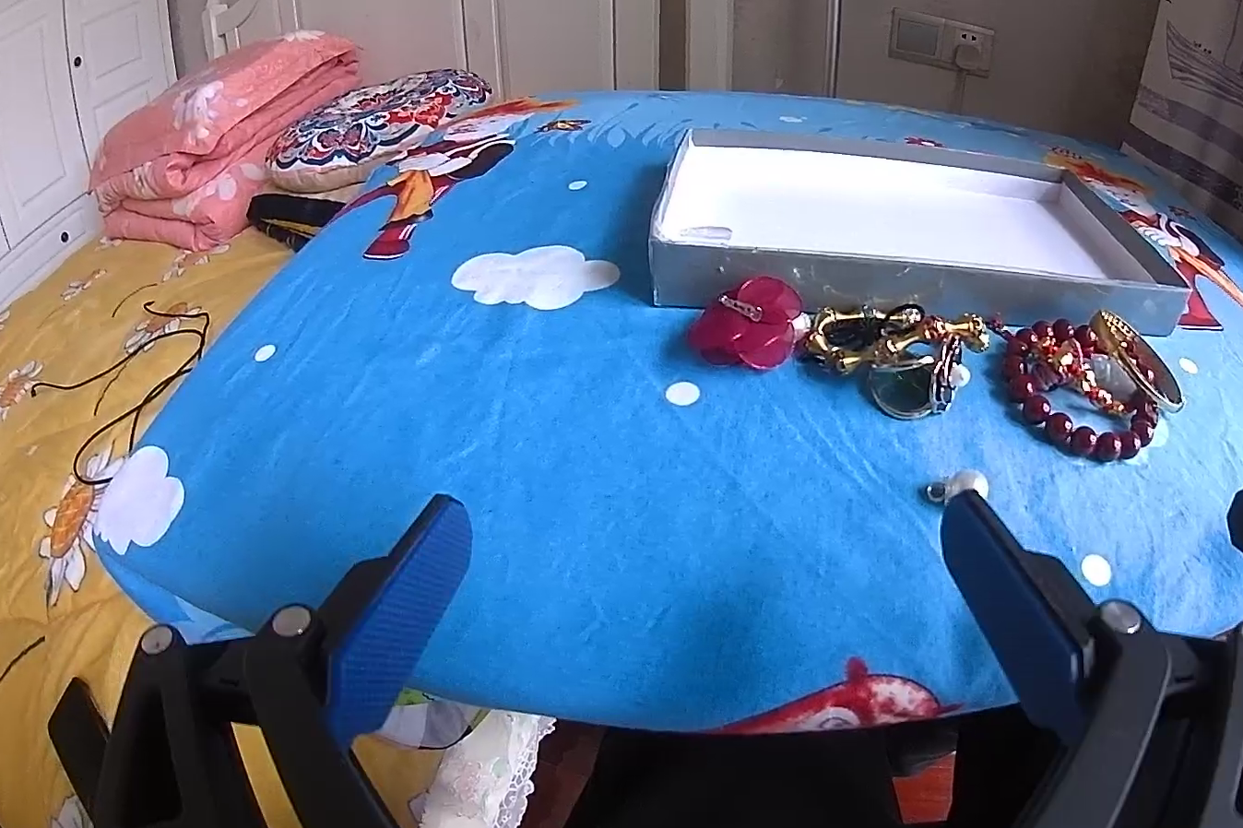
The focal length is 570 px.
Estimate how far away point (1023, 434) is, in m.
0.198
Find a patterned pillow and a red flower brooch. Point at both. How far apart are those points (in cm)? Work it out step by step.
Patterned pillow: pixel (332, 147), depth ≈ 60.9 cm
Red flower brooch: pixel (747, 326), depth ≈ 21.6 cm
Gap in the image plane ≈ 57.4 cm
Depth gap = 60.9 - 21.6 = 39.3 cm
Total distance = √(gap in the image plane² + depth gap²) = √(57.4² + 39.3²) = 69.6 cm
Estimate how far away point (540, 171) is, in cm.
40.1
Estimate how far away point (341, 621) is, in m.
0.064
